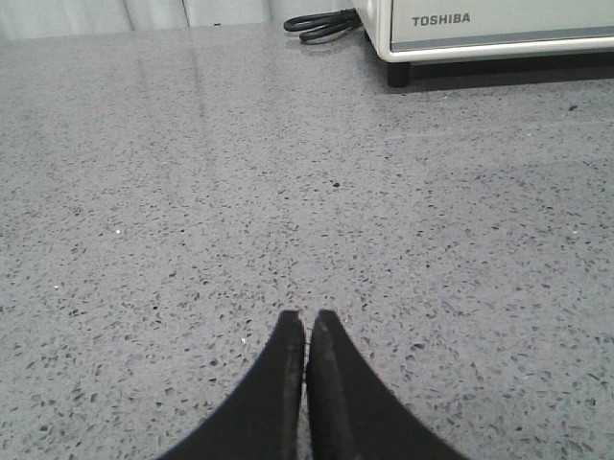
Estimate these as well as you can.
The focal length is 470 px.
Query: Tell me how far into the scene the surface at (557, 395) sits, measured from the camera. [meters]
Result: 0.151 m
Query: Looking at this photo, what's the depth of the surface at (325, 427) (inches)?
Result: 2.8 in
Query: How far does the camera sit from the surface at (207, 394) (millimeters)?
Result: 160 mm
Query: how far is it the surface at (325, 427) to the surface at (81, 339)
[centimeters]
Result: 14.6 cm
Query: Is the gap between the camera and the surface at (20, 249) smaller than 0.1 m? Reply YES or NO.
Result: NO
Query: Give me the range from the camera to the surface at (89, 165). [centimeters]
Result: 30.7 cm
